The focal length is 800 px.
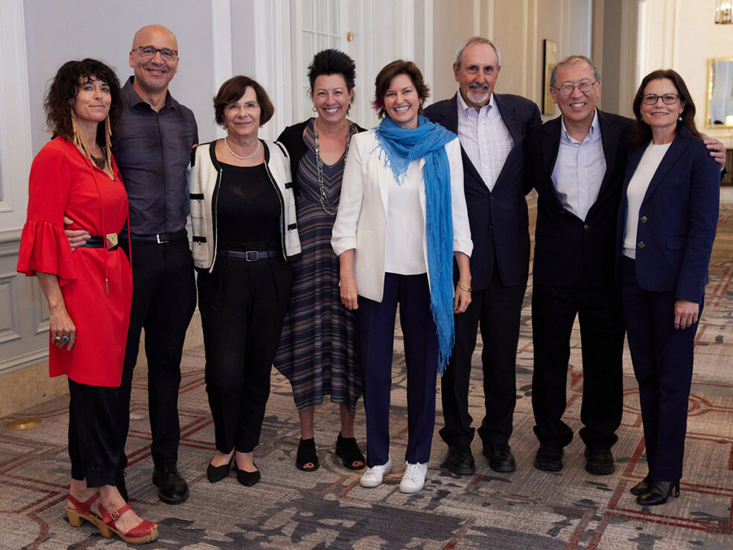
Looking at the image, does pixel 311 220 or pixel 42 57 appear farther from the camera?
pixel 42 57

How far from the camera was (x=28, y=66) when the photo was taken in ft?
13.3

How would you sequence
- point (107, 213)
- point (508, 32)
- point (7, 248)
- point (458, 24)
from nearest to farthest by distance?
1. point (107, 213)
2. point (7, 248)
3. point (458, 24)
4. point (508, 32)

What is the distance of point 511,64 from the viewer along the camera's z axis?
10.4 metres

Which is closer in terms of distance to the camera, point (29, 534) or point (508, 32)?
point (29, 534)

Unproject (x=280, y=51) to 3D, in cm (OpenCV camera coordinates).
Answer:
(-60, -156, 559)

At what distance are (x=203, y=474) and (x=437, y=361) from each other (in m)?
1.07

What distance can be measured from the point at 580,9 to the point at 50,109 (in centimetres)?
1288

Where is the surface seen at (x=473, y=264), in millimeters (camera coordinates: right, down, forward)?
(420, -40, 3150)

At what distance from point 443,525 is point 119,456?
1153 millimetres

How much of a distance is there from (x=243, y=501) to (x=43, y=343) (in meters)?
1.84

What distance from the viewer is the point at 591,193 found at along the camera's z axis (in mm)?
3093

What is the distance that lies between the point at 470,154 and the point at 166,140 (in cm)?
117

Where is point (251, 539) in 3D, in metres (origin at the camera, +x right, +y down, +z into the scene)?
(-0.39, 0.89, 2.69)

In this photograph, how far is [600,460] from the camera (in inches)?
129

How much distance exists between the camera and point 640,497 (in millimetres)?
2955

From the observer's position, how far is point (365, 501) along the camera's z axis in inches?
118

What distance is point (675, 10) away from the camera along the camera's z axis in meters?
18.2

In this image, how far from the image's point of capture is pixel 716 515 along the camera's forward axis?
2.86 metres

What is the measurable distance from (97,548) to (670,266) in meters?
2.18

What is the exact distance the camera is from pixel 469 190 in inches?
124

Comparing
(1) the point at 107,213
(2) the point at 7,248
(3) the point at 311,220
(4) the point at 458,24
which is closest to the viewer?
(1) the point at 107,213

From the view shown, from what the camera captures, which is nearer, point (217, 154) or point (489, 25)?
point (217, 154)
